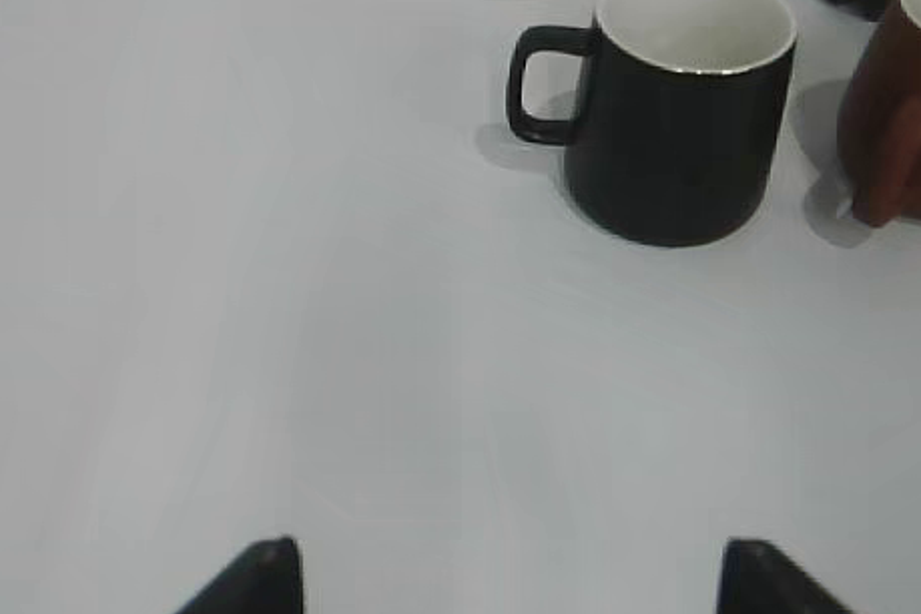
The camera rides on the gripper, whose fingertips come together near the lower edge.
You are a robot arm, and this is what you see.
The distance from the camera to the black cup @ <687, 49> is 0.440 metres.
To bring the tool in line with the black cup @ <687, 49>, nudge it right.
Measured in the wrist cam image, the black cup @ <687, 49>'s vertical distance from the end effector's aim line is 0.038 metres up.
